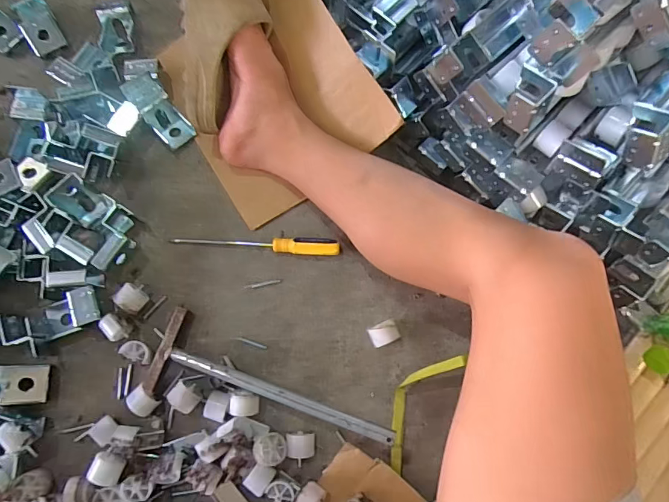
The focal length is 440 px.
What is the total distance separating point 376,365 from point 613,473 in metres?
0.265

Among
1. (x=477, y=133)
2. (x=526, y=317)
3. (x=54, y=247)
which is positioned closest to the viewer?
(x=526, y=317)

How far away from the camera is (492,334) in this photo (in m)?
0.419

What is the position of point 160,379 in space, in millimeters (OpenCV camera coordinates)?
(-211, 156, 527)

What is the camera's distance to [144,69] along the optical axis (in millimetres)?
593

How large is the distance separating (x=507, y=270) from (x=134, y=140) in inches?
19.49

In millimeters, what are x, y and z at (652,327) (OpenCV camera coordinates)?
(390, 94, 536)

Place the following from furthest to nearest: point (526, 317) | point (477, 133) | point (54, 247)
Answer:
point (54, 247) > point (477, 133) > point (526, 317)

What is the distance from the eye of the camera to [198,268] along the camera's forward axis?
1.896ft

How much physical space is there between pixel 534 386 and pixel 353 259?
0.890ft

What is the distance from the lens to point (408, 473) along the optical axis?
1.727ft

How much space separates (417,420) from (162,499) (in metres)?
0.323

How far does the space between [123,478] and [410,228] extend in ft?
1.469

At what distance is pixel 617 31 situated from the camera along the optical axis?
0.404 m

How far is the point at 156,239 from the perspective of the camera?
580 mm

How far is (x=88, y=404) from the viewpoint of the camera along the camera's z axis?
21.65 inches

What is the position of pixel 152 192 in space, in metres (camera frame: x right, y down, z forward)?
(-0.249, -0.081, 0.598)

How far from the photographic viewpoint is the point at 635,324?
54.7cm

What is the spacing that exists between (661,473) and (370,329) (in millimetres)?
376

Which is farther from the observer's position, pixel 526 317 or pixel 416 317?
pixel 416 317

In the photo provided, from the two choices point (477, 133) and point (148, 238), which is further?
point (148, 238)

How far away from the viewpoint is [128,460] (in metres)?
0.518
